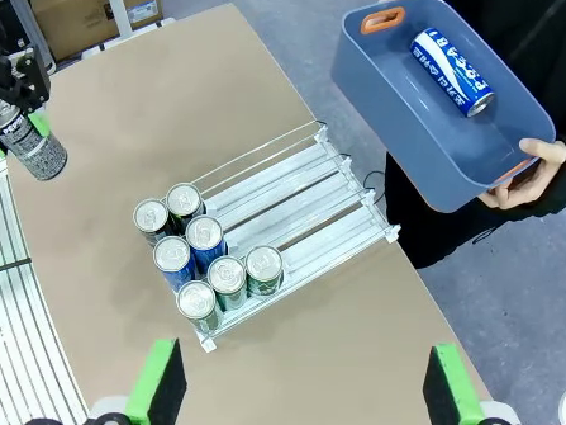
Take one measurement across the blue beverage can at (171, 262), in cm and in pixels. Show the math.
Real size ≈ 4.9 cm
Opposite edges: (161, 270), (190, 250)
Size in the image = sqrt((190 - 161)^2 + (270 - 250)^2) = 35 px
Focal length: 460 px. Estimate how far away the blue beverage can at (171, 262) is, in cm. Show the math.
Depth = focal length * real size / size in the image = 460 * 4.9 / 35 = 64.4 cm
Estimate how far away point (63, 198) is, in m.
0.770
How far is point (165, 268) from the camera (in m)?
0.598
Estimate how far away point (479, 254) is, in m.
1.805
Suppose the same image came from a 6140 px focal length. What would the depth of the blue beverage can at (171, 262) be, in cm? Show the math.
Depth = focal length * real size / size in the image = 6140 * 4.9 / 35 = 859.6 cm
